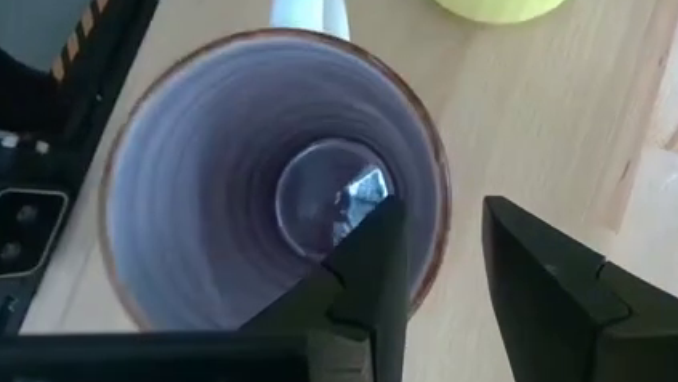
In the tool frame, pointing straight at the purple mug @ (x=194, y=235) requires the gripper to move down.
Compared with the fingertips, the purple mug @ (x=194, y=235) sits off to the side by 7.3 cm left.
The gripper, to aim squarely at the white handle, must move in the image up.
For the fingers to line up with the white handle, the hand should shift 4.0 cm left.
